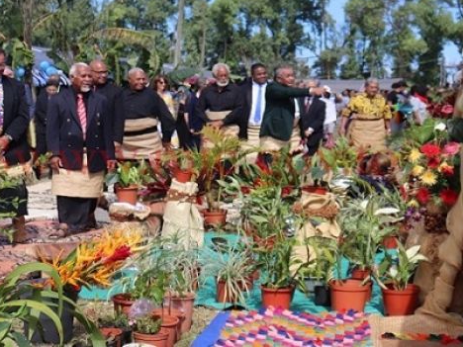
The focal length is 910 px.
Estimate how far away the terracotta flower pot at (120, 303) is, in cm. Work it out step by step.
Edges: (111, 300), (133, 300)
Physical size ≈ 13.0 cm
Apparent size = 133 - 111 = 22 px
Distance = focal length · physical size / apparent size = 910 · 13.0 / 22 = 537.7 cm
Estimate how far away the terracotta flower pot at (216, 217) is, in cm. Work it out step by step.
Edges: (203, 216), (226, 216)
Physical size ≈ 22.7 cm
Apparent size = 226 - 203 = 23 px
Distance = focal length · physical size / apparent size = 910 · 22.7 / 23 = 898.1 cm
